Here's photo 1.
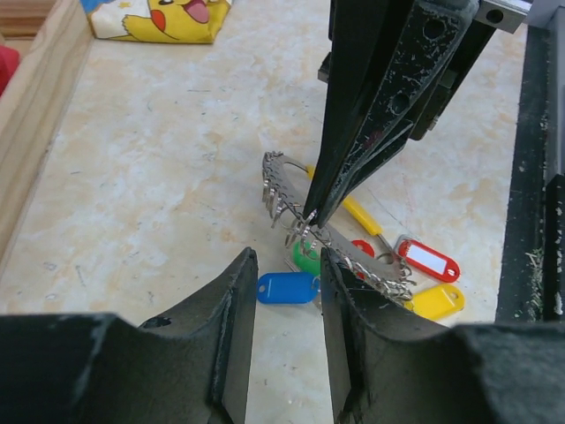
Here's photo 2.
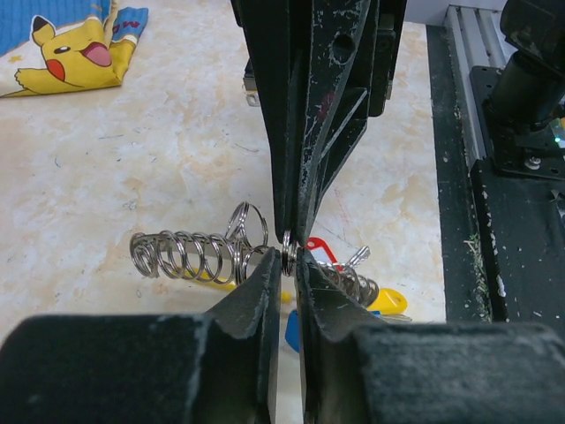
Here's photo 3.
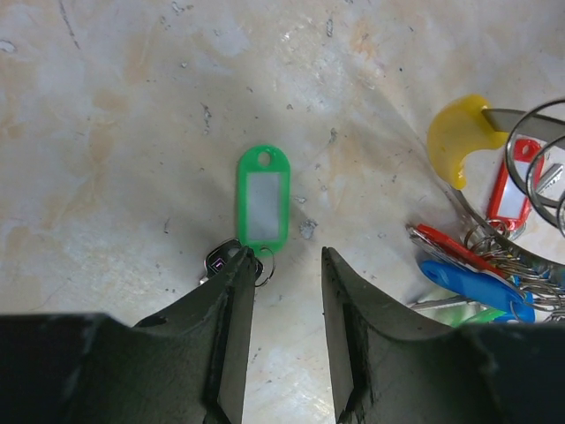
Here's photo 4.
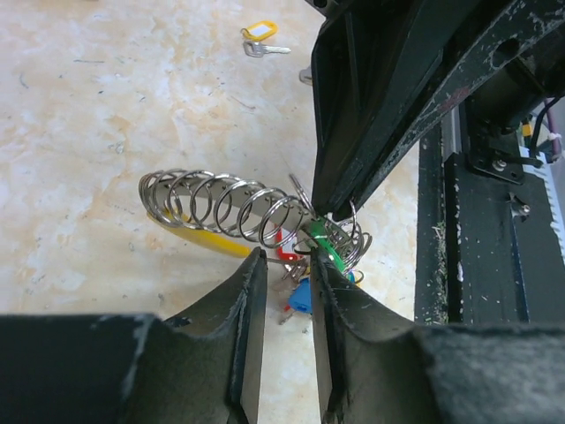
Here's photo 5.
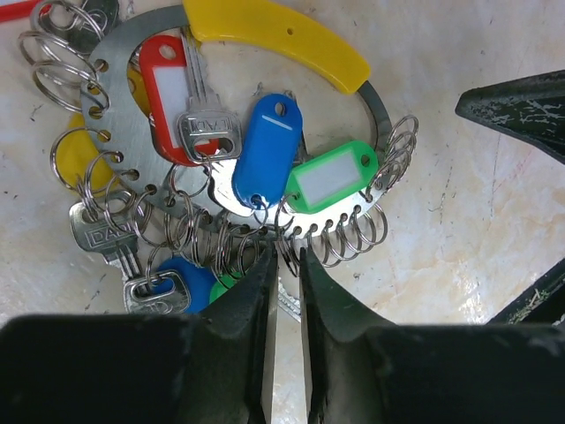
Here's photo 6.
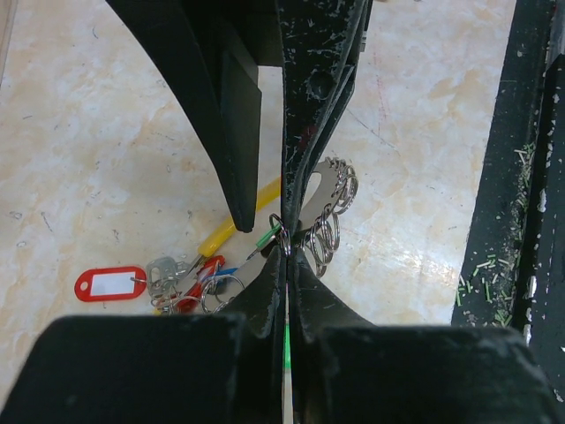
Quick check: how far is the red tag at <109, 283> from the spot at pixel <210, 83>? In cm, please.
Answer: About 17.8 cm
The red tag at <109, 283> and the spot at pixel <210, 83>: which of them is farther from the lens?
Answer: The red tag at <109, 283>
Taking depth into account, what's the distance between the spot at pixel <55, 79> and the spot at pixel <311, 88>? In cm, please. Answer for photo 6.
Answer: About 30.4 cm
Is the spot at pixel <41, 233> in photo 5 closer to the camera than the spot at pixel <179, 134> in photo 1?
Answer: Yep
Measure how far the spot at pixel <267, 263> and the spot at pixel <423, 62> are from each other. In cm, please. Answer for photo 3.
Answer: About 11.4 cm
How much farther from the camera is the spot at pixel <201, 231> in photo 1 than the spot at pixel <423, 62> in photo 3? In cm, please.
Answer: 12.4 cm
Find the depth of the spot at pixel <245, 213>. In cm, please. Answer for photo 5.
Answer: About 14.2 cm
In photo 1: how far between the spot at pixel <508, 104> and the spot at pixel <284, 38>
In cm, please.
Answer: About 28.3 cm
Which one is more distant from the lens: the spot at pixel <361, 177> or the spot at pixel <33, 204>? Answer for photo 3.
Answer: The spot at pixel <361, 177>
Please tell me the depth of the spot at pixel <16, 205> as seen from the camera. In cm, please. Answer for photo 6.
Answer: About 25.6 cm
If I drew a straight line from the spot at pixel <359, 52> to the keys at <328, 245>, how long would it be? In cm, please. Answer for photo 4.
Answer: About 7.8 cm
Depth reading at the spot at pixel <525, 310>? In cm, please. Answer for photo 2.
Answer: About 24.7 cm
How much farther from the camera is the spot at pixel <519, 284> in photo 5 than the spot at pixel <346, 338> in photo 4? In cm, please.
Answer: 16.7 cm
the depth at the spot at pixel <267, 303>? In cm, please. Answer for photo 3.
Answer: About 16.5 cm
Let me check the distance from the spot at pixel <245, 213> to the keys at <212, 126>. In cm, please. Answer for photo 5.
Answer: About 3.7 cm
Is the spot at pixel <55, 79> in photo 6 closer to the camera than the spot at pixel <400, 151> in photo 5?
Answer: Nope
